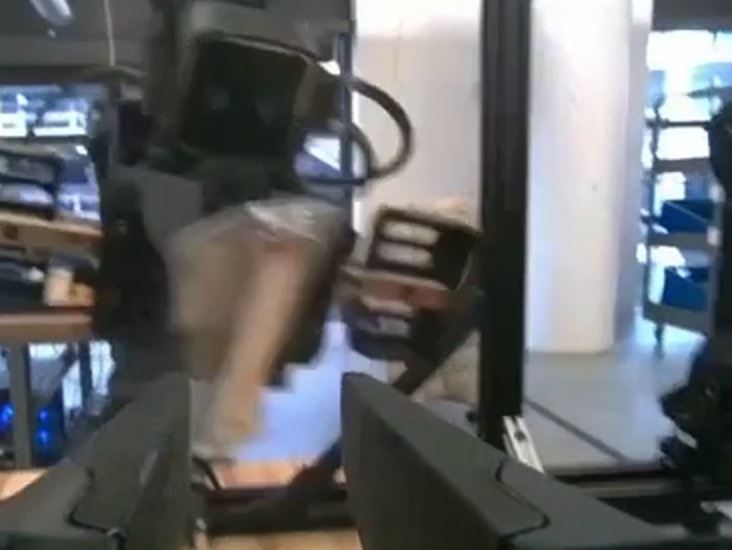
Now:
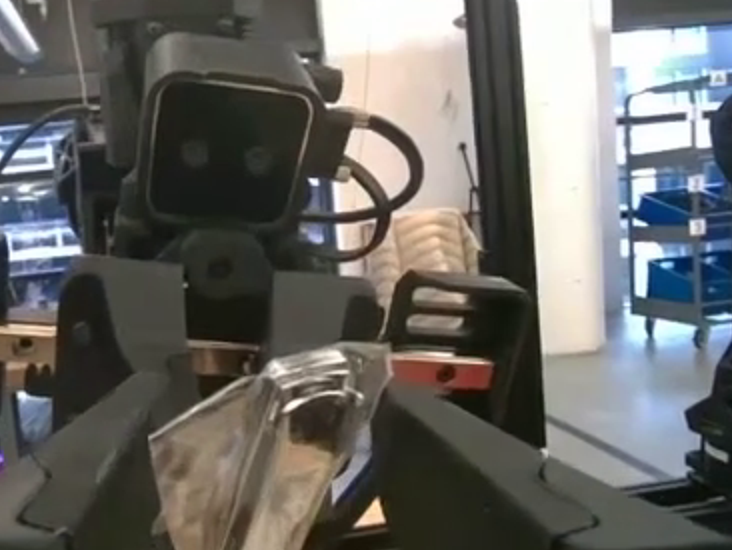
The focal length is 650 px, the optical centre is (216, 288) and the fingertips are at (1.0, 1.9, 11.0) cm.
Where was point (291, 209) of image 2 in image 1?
[289, 145]
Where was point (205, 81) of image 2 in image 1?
[228, 39]
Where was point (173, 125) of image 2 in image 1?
[202, 73]
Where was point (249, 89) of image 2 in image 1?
[263, 48]
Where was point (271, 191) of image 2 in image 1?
[275, 131]
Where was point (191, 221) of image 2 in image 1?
[210, 151]
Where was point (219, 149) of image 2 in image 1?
[237, 95]
